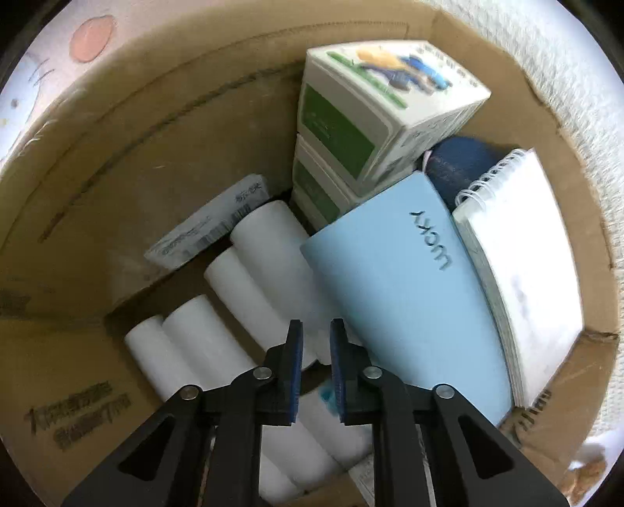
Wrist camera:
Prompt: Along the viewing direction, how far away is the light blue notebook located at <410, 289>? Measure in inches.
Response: 3.7 inches.

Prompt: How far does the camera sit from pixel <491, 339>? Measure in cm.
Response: 9.6 centimetres.

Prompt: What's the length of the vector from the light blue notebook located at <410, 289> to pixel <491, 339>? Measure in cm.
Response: 6.2 centimetres.

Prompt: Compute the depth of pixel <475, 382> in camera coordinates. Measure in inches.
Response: 3.7 inches.

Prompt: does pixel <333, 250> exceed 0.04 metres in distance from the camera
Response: Yes.

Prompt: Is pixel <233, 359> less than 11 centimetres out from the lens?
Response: No.

